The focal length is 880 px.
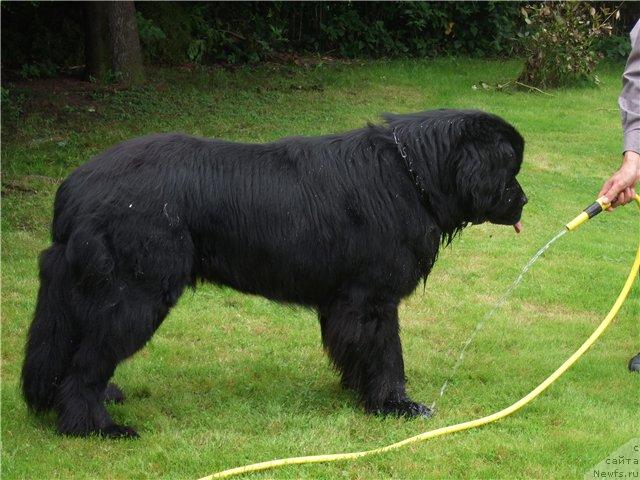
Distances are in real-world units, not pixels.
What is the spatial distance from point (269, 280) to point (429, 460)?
4.14ft

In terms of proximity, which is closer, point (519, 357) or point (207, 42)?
point (519, 357)

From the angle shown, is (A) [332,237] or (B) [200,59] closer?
(A) [332,237]

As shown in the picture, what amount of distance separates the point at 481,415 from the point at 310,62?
1185 cm

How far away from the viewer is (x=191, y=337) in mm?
6082

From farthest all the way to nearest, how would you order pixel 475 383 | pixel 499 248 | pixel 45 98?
pixel 45 98, pixel 499 248, pixel 475 383

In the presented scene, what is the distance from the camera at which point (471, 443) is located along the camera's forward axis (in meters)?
4.50

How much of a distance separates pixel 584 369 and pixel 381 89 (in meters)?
9.55

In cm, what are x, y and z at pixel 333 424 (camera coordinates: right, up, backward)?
(7, -100, -475)

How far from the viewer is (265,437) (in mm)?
4562

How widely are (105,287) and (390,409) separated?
5.59ft

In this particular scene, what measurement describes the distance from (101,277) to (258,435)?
1161 millimetres

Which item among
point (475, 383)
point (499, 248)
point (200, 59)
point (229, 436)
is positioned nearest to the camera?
point (229, 436)

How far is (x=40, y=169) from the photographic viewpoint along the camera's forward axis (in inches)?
378

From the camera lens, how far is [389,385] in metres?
4.90

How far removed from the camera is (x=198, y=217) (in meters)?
4.52

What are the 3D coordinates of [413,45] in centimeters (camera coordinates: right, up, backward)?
(184, 383, -1725)

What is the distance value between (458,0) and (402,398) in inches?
526

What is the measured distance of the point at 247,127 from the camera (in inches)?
460

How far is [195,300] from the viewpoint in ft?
22.2

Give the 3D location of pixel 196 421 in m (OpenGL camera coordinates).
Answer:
(-0.67, -0.98, -4.75)

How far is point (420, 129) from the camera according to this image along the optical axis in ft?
16.0

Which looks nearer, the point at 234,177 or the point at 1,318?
the point at 234,177
